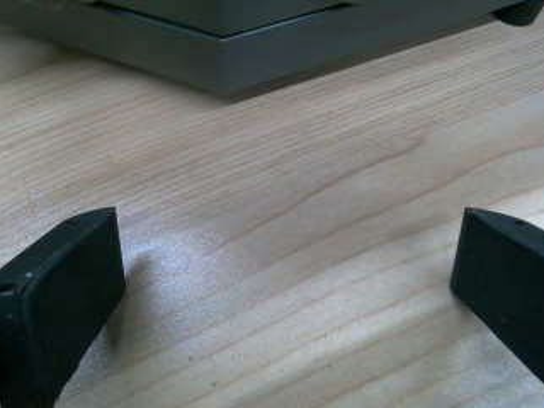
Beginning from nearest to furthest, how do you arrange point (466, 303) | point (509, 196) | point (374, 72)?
point (466, 303)
point (509, 196)
point (374, 72)

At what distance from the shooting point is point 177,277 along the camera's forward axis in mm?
98

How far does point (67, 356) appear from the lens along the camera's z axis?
63 millimetres

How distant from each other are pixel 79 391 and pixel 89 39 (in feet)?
0.338

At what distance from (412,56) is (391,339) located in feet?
0.337

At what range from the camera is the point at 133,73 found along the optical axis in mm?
131

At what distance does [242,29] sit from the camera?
9.7 centimetres

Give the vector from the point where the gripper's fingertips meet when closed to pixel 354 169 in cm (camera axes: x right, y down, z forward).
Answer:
(2.2, -1.7, 0.3)

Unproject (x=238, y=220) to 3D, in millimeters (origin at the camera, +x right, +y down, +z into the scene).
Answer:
(-10, 5, 107)

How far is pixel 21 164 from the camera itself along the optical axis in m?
0.111

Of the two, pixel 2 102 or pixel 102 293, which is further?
pixel 2 102

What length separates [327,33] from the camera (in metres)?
0.111

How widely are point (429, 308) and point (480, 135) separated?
0.063m

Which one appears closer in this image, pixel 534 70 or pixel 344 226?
pixel 344 226

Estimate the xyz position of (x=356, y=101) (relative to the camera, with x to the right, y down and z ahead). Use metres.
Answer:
(0.029, -0.036, 0.129)

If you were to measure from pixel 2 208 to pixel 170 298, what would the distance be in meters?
0.060

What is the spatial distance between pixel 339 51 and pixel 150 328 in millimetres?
101

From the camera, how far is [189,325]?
3.63 inches

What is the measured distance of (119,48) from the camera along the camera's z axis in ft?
0.369

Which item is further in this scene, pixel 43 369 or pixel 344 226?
pixel 344 226

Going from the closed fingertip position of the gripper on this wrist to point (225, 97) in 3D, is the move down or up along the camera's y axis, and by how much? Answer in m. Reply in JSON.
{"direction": "up", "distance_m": 0.043}

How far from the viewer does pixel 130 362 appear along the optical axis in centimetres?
8.7

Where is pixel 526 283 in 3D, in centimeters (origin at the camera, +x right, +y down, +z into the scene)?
(4.6, 1.4, 7.0)

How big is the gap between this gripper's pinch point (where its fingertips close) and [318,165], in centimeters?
2.2

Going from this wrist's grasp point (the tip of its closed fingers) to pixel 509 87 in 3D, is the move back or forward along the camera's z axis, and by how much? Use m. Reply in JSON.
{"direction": "forward", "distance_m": 0.022}

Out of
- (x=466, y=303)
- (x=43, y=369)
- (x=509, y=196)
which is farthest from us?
(x=509, y=196)

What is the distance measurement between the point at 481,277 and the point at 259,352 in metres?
0.053
